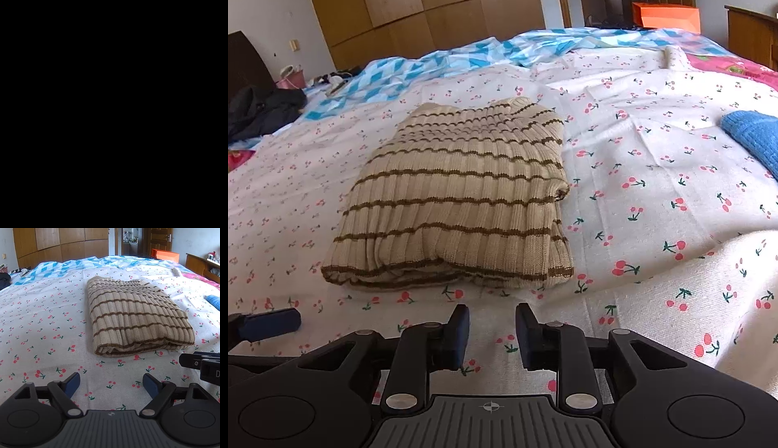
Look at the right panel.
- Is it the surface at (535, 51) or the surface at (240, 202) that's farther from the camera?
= surface at (535, 51)
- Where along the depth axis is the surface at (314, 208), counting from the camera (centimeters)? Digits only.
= 32.9
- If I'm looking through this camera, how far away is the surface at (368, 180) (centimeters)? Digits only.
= 23.2
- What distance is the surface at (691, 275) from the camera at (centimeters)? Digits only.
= 14.2
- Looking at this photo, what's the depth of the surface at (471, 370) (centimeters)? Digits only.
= 15.3
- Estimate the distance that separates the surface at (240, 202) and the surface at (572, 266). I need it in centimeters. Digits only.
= 56.5
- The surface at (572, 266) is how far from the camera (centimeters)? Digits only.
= 19.1
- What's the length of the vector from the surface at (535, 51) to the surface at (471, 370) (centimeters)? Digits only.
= 78.6
